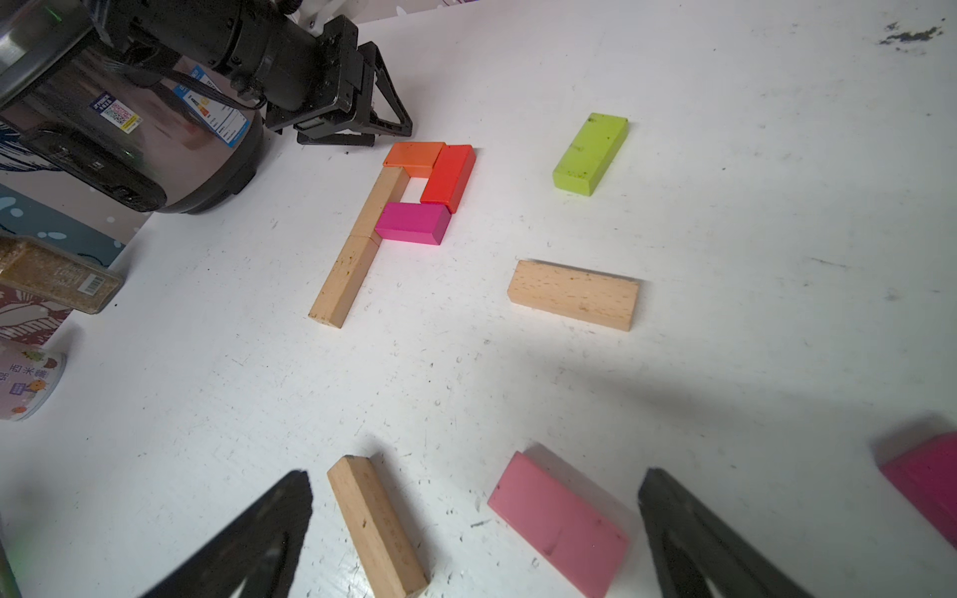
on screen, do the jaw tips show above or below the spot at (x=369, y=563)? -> Above
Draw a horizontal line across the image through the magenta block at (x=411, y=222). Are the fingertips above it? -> No
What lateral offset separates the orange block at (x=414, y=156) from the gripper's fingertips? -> 60 millimetres left
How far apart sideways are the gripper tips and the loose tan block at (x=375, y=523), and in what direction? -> 53 millimetres left
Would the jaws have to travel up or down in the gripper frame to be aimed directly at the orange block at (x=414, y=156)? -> Up
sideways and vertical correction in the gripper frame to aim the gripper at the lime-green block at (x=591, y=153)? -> 82 millimetres right, 65 millimetres up
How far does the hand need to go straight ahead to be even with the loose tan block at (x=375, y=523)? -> 44 millimetres
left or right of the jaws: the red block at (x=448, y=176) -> Left
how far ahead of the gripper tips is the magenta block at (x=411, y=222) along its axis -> 210 millimetres
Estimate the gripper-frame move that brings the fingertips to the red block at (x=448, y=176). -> 26 millimetres left, 45 millimetres up, 236 millimetres forward
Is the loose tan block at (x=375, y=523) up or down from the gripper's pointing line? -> Down
